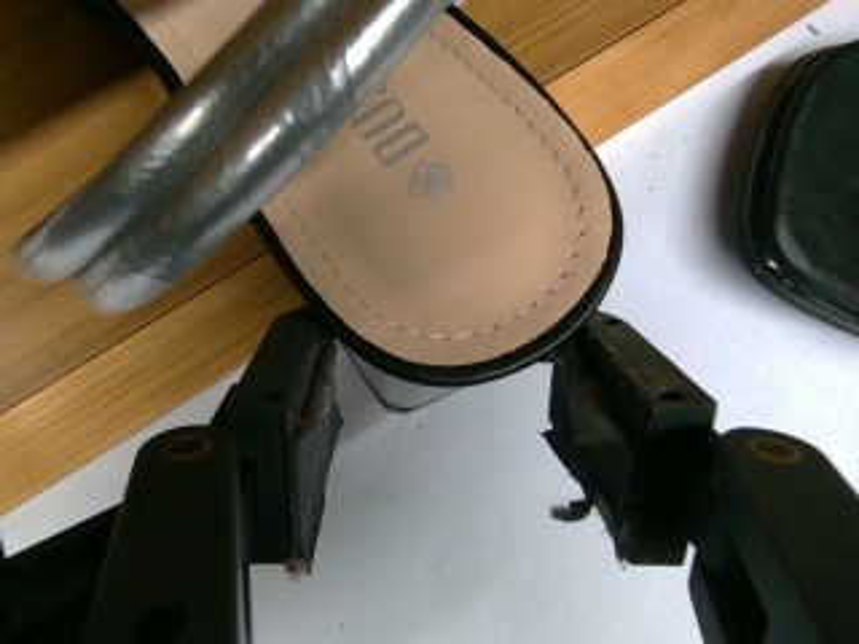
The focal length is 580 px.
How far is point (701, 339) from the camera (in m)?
0.16
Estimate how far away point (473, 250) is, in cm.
9.1
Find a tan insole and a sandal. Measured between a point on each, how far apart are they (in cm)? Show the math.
Tan insole: pixel (441, 218), depth ≈ 9.2 cm
Sandal: pixel (854, 191), depth ≈ 14.6 cm
Gap in the image plane ≈ 11.0 cm
Depth gap = 14.6 - 9.2 = 5.4 cm
Distance = √(gap in the image plane² + depth gap²) = √(11.0² + 5.4²) = 12.3 cm
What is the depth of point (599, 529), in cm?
15.2
